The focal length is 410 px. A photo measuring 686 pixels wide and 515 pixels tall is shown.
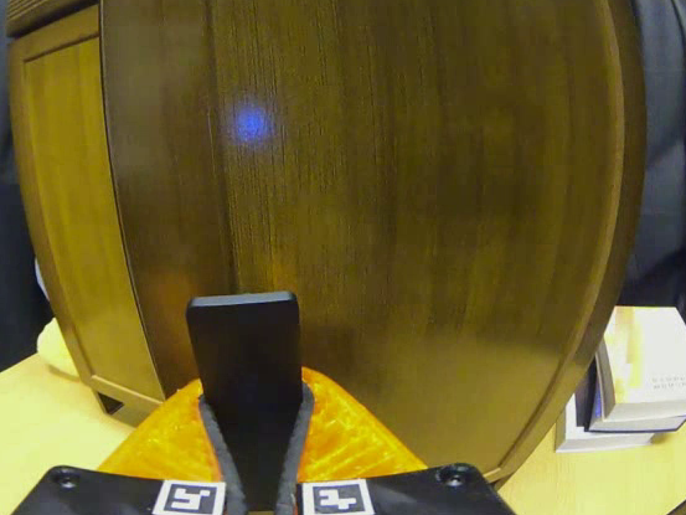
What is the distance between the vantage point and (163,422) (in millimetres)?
101

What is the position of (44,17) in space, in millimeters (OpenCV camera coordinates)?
(-277, -256, 231)

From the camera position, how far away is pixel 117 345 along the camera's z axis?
0.39 m

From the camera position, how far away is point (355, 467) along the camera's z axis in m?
0.09

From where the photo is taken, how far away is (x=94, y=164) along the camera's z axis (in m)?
0.29

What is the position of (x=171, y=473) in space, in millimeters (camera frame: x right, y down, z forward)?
(-37, 61, 77)

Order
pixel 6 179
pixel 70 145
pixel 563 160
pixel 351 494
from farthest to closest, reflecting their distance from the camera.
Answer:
pixel 6 179 > pixel 70 145 > pixel 563 160 > pixel 351 494

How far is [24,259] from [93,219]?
0.89m

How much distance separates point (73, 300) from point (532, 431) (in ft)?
1.65

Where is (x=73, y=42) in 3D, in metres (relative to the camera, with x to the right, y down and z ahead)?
(-0.231, -0.212, 0.241)

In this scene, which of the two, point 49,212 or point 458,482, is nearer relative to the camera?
point 458,482

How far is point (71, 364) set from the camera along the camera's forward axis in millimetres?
563

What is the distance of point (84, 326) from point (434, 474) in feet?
1.50

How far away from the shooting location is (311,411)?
4.59 inches

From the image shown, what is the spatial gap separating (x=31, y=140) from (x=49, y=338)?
0.47 meters

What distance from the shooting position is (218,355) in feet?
0.38

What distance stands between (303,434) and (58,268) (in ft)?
1.31

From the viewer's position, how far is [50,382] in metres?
0.56

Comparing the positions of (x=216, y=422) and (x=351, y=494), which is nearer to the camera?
(x=351, y=494)

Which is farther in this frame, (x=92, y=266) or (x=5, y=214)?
(x=5, y=214)

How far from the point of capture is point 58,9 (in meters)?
0.23

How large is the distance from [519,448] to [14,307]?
1.26 metres

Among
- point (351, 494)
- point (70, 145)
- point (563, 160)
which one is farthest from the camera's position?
point (70, 145)
